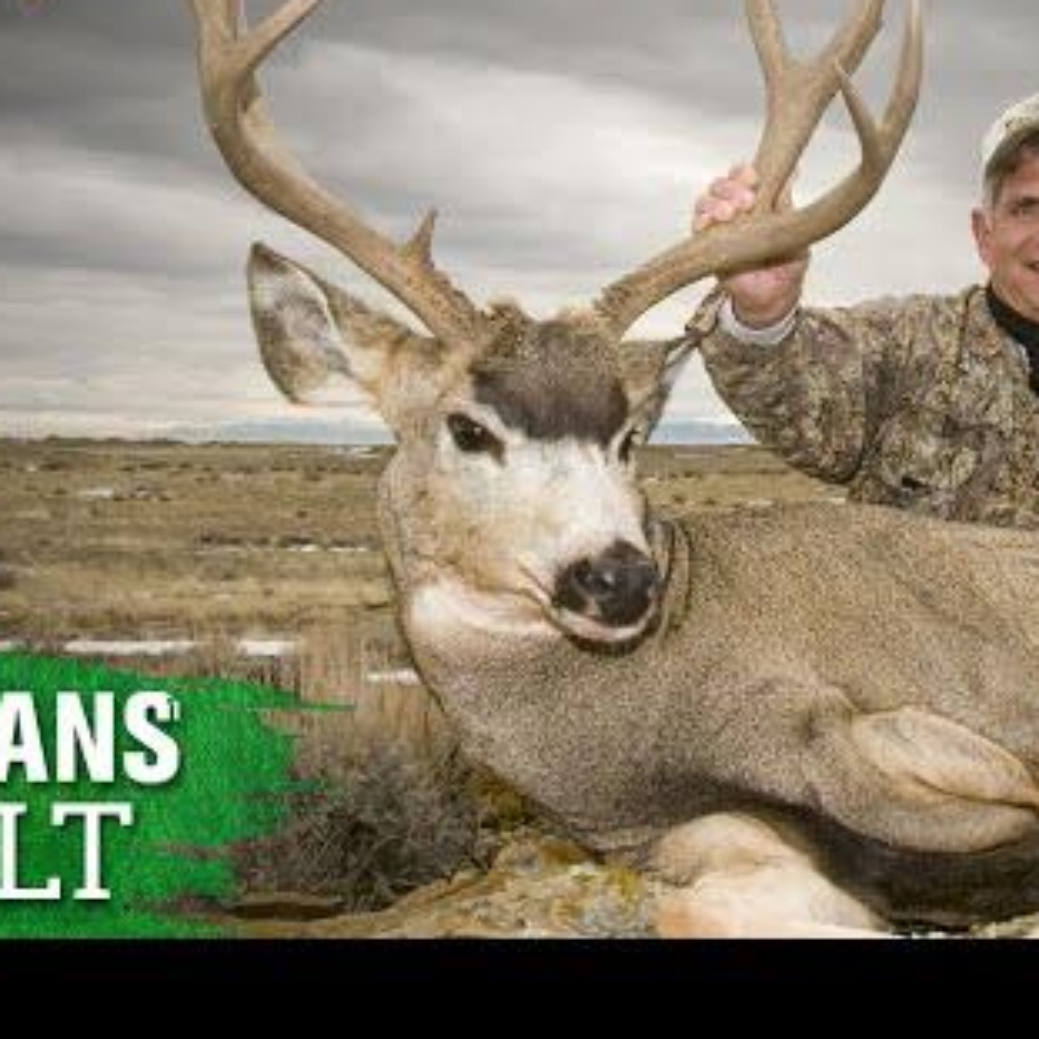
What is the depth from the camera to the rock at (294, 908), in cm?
492.6
